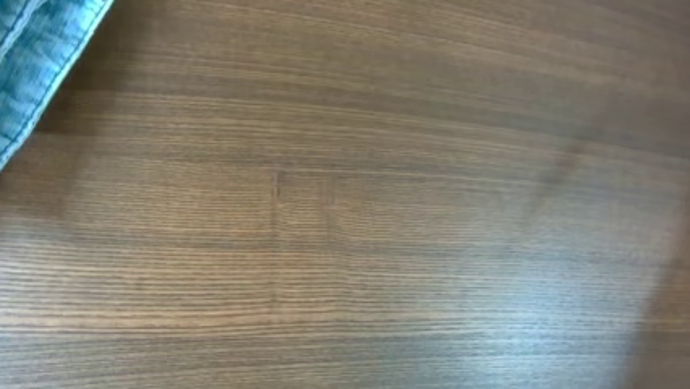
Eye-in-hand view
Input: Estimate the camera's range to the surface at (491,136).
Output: Approx. 0.399 m
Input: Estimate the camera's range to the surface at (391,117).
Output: Approx. 0.370 m
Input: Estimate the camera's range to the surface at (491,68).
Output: Approx. 0.416 m
